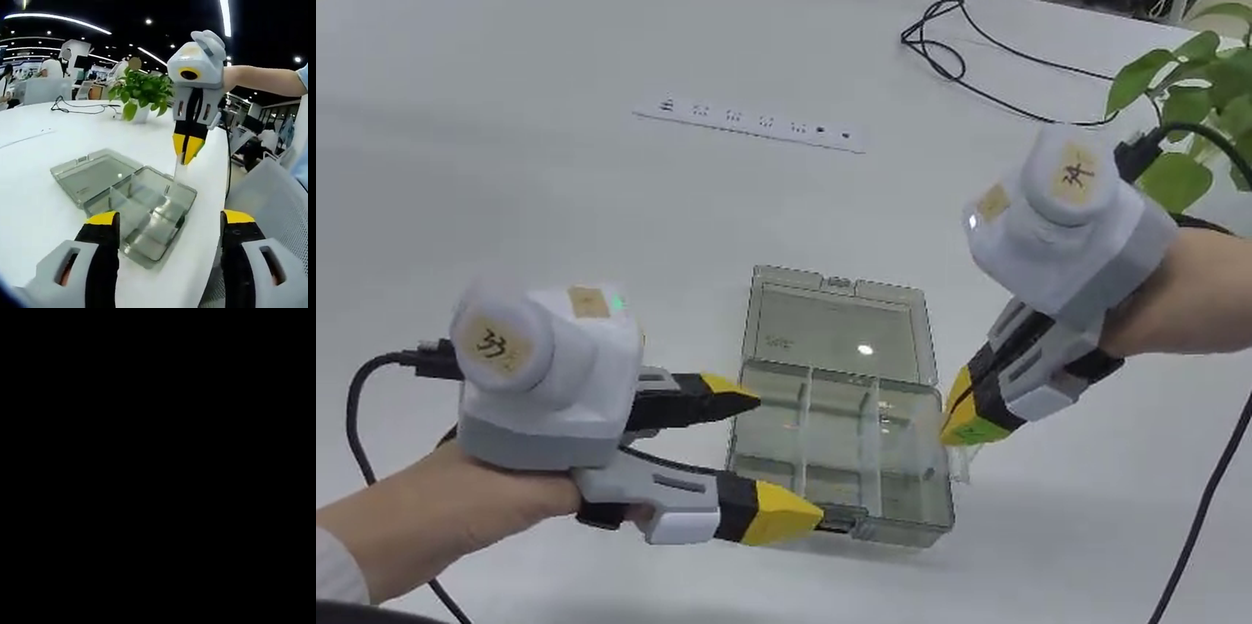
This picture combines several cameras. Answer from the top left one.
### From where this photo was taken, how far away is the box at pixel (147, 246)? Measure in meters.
The box at pixel (147, 246) sits about 0.16 m away.

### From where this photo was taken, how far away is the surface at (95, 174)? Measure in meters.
The surface at (95, 174) sits about 0.24 m away.

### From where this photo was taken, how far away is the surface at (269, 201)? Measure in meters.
The surface at (269, 201) sits about 0.19 m away.

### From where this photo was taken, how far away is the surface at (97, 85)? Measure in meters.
The surface at (97, 85) sits about 3.52 m away.

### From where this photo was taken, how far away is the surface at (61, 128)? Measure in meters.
The surface at (61, 128) sits about 0.42 m away.

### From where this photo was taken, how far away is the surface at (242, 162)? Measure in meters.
The surface at (242, 162) sits about 2.50 m away.

